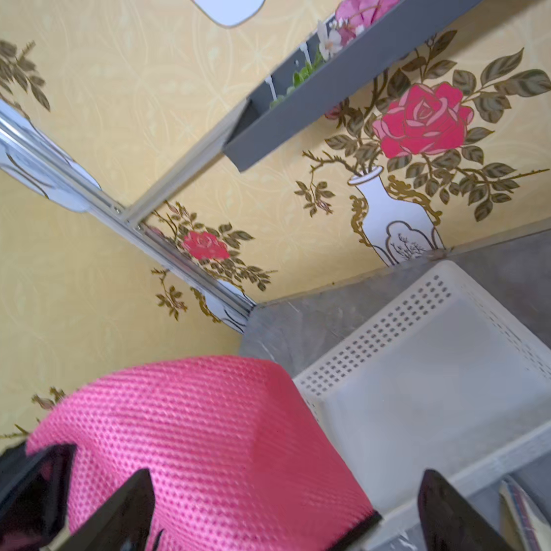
Would you say the laundry bag near 207,461 is less than 0.036 metres from the gripper's fingertips? Answer: no
